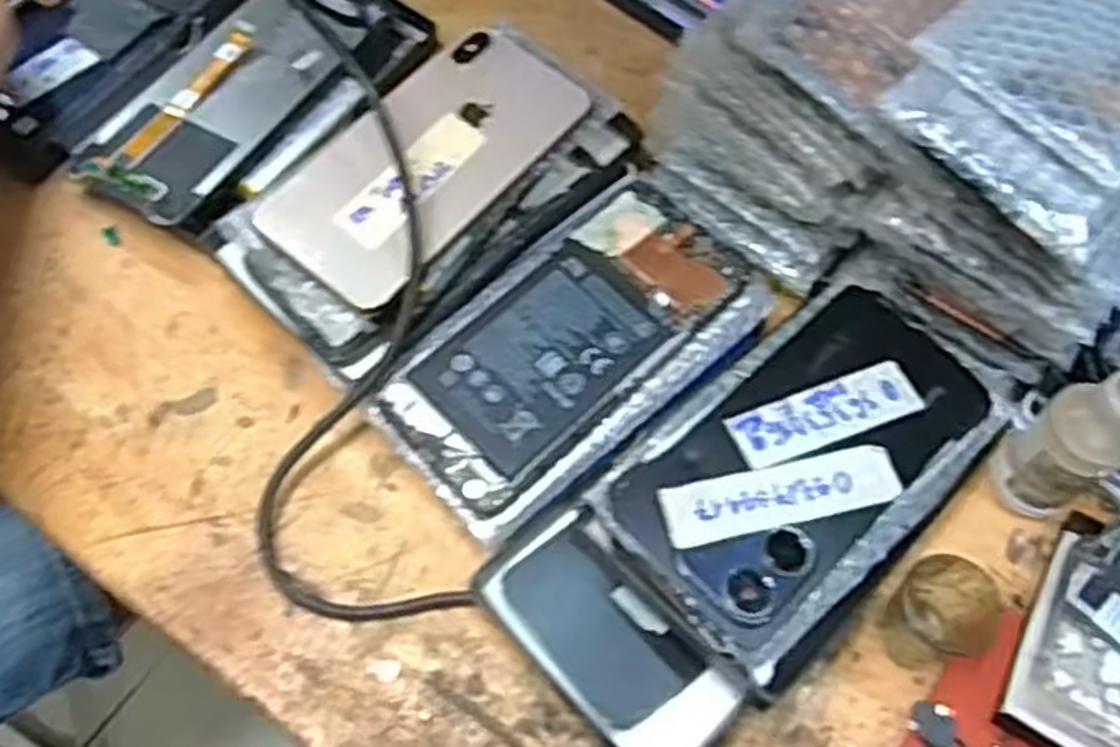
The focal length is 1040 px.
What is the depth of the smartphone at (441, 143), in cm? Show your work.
Edges: (306, 270), (537, 53)
Physical size across the view: about 14.5 cm
Size in pixels = sqrt((537 - 306)^2 + (270 - 53)^2) = 317 px
Distance from the camera = focal length * physical size / size in pixels = 1040 * 14.5 / 317 = 47.6 cm
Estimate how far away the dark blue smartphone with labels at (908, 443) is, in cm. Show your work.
Edges: (672, 566), (918, 329)
Physical size across the view: about 13.7 cm
Size in pixels = sqrt((918 - 672)^2 + (566 - 329)^2) = 342 px
Distance from the camera = focal length * physical size / size in pixels = 1040 * 13.7 / 342 = 41.7 cm
